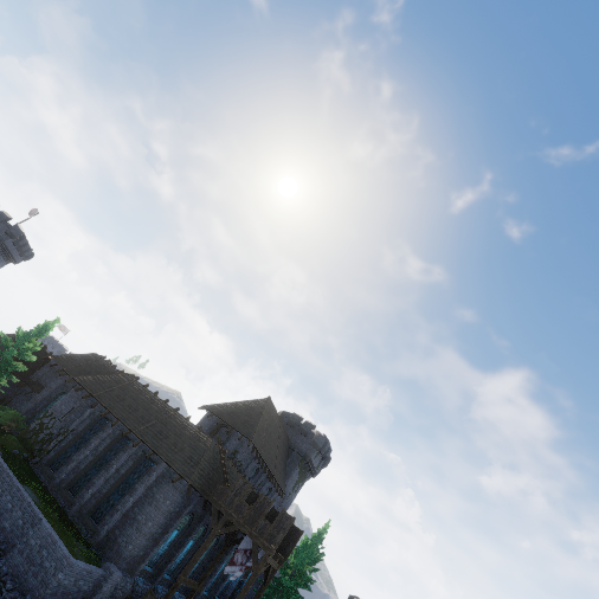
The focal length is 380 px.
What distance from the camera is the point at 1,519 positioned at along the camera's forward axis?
22886 mm

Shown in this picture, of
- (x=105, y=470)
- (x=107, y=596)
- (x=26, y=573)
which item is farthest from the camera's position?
(x=105, y=470)

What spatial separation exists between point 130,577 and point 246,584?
25.0 feet

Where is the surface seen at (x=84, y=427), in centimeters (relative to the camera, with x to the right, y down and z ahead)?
(-1671, 1007, 3123)

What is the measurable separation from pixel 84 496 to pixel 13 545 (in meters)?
5.50

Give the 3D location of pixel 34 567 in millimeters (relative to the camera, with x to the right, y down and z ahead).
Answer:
(-13366, 13655, 20653)

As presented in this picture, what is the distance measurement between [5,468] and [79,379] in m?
10.2

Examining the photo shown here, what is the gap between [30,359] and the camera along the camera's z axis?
113 ft

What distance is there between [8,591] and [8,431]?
59.3 ft

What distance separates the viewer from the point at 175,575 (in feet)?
98.7

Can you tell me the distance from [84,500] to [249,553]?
38.5 feet

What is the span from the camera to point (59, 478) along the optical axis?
93.4ft

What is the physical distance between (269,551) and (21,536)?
13806 mm

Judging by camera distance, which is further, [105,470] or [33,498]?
[105,470]

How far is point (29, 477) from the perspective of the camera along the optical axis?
28.2 m

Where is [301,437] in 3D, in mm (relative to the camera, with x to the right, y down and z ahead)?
(544, 18608, 51992)

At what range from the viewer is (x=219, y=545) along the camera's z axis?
3367 cm

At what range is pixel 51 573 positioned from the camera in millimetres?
20298

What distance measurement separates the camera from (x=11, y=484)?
24232 millimetres

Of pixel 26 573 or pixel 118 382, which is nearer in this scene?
pixel 26 573

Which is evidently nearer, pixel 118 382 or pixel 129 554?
pixel 129 554

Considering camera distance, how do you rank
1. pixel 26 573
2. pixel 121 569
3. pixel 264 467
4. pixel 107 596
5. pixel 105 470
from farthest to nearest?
1. pixel 264 467
2. pixel 105 470
3. pixel 121 569
4. pixel 107 596
5. pixel 26 573

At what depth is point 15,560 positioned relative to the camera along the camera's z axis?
2108cm
